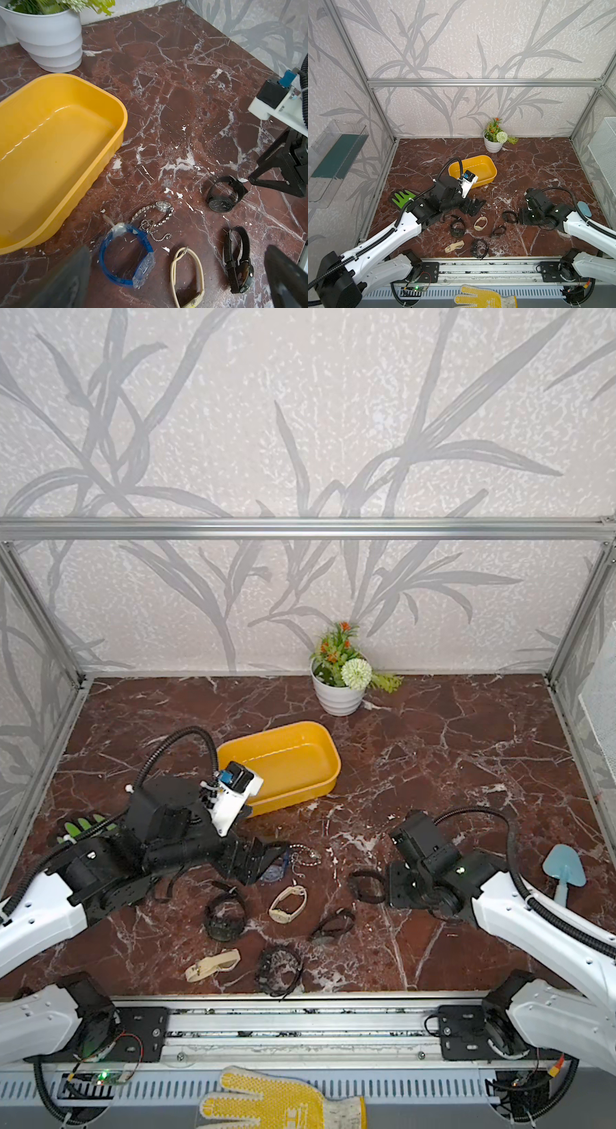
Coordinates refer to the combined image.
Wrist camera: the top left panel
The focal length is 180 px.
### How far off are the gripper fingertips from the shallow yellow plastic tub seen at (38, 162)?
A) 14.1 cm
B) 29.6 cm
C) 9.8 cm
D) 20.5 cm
B

